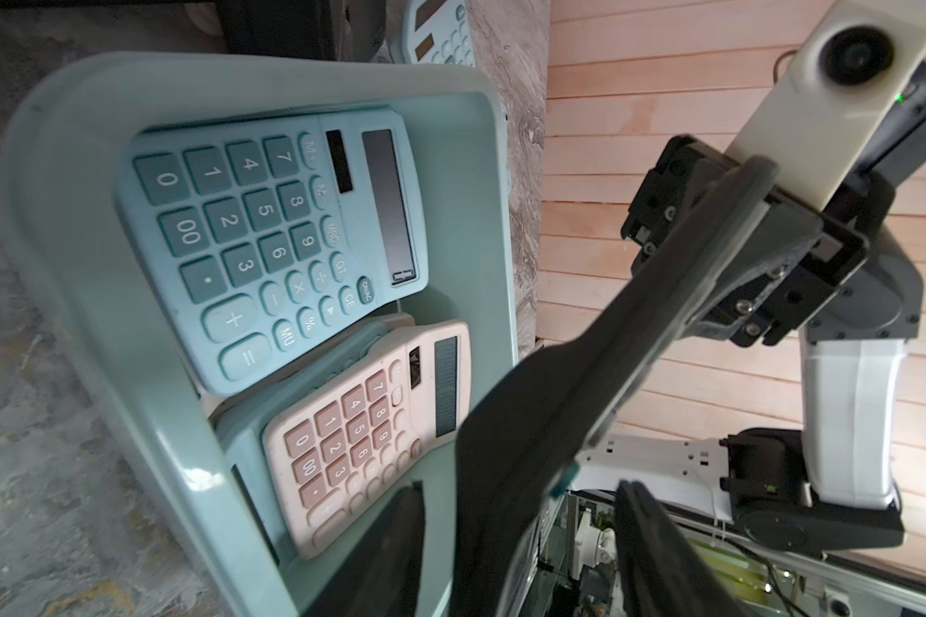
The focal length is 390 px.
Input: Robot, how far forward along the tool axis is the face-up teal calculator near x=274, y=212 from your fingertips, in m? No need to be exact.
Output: about 0.13 m
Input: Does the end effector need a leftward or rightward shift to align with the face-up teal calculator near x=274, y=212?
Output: left
